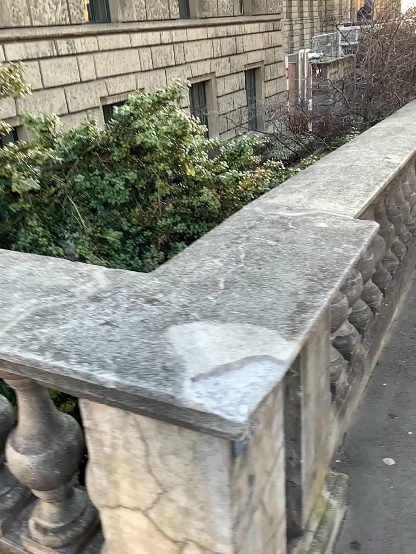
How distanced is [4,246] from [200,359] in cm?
202

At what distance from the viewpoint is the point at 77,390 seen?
1044 millimetres

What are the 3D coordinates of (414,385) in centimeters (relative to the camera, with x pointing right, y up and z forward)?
(98, -51, 260)

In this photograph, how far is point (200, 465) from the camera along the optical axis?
1.04 m

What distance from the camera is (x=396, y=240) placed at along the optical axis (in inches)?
139

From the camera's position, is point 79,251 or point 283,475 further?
point 79,251

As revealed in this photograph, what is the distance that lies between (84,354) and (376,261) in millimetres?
2347

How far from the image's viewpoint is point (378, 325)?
2.75 metres

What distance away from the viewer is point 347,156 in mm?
2353

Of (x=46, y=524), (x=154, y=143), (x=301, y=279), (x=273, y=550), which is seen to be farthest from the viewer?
(x=154, y=143)

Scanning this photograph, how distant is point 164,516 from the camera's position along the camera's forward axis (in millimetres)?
1170

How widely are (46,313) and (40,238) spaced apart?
1730 mm

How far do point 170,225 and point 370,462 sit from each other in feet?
4.83

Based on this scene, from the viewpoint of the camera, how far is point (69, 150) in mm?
2792

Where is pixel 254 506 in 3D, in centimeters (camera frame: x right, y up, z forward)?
(10, -50, 120)

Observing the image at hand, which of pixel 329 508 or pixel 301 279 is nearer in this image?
pixel 301 279

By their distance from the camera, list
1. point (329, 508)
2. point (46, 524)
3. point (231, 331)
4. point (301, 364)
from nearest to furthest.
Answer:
point (231, 331) < point (301, 364) < point (46, 524) < point (329, 508)

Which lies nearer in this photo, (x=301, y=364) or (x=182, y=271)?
(x=182, y=271)

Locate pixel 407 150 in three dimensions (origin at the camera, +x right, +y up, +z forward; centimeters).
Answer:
(87, 55, 238)

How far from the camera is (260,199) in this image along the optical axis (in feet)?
5.71

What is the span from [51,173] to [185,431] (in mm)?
2039

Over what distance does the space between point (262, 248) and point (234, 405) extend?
56 centimetres

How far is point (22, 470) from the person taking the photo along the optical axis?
1.46m
